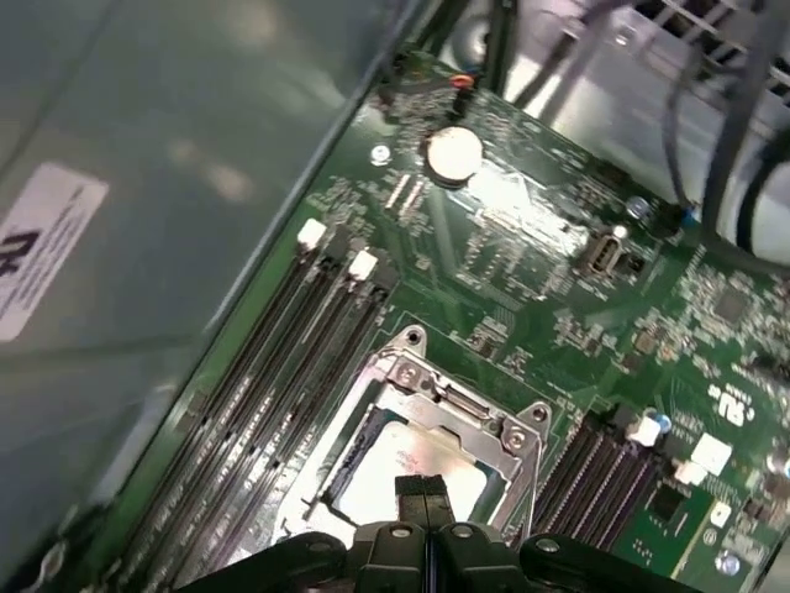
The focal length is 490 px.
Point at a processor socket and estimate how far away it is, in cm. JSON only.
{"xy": [407, 420], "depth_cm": 17.7}
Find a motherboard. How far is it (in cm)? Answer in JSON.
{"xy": [478, 309], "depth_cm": 18.5}
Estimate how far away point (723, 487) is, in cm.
18.7
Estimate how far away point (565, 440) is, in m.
0.185
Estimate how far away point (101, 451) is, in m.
0.151
